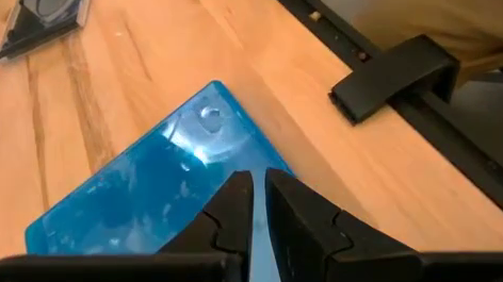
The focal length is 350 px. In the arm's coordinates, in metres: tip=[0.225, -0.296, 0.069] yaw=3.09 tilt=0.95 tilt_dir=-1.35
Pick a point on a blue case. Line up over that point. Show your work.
Blue case: pixel (138, 202)
Where the gripper would land: (299, 232)
Gap right in the picture ~ -0.094 m
Gap up in the picture ~ 0.025 m
Picture right, in the arm's axes = (cos(yaw), sin(yaw)) = (cos(3.09), sin(3.09)) = (-0.999, 0.052)
Picture up, in the arm's axes = (-sin(yaw), cos(yaw)) = (-0.052, -0.999)
Move = gap right * picture right + gap up * picture up = -0.094 * (-0.999, 0.052) + 0.025 * (-0.052, -0.999) = (0.093, -0.030) m
New position = tip + move = (0.225, -0.296) + (0.093, -0.030) = (0.318, -0.326) m
Length of the move = sqrt(0.093**2 + (-0.030)**2) = 0.098 m
Lined up before the move (within 0.02 m)? 0.098 >= 0.02, so no
